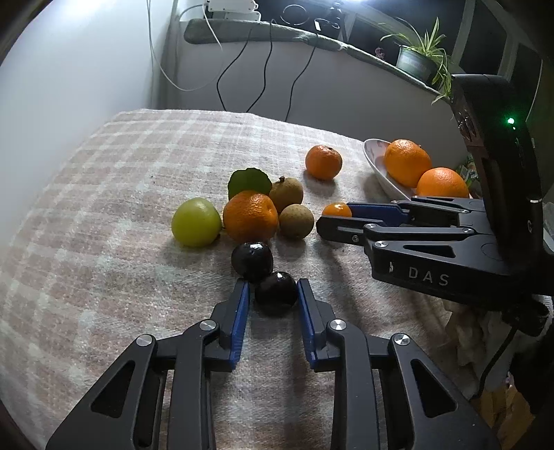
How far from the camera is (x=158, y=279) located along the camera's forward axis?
0.114 meters

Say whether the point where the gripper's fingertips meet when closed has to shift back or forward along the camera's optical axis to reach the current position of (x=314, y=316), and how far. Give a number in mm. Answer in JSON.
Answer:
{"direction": "back", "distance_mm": 46}

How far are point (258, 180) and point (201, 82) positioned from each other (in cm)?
52.2

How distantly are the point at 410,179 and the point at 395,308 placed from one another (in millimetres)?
180

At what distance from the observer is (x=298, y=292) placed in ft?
0.368

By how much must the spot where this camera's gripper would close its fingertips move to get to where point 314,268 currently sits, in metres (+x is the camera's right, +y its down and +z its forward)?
(0.029, -0.009, 0.012)

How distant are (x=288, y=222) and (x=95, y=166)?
21.9 centimetres

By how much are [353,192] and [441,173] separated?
4.38 inches

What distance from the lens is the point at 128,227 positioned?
0.435 feet

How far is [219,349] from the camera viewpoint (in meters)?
0.070

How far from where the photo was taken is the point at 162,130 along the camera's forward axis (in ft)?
0.764

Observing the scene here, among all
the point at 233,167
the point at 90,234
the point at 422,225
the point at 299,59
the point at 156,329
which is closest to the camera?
the point at 156,329

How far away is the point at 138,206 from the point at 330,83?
1.918ft

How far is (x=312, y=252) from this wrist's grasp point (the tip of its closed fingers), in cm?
4.1

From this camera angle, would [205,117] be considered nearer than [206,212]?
No

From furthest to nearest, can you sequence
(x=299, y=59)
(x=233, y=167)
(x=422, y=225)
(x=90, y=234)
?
(x=299, y=59) > (x=233, y=167) > (x=422, y=225) > (x=90, y=234)

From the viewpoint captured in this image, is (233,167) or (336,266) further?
(233,167)

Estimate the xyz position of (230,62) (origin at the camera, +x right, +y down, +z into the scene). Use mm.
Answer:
(-109, -435, 418)

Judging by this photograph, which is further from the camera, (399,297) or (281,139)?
(281,139)

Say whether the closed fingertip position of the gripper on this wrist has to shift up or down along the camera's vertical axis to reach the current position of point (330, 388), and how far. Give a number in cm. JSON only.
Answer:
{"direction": "down", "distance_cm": 5.3}

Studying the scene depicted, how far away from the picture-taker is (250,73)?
17.61 inches

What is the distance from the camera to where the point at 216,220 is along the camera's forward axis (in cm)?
13.5

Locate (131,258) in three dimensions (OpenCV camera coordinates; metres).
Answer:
(-0.093, 0.019, 0.118)

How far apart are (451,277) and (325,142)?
0.275 meters

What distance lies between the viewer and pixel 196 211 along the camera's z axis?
0.128 meters

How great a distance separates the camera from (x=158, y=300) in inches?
4.17

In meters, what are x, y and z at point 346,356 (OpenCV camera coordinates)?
(0.025, 0.043, 0.060)
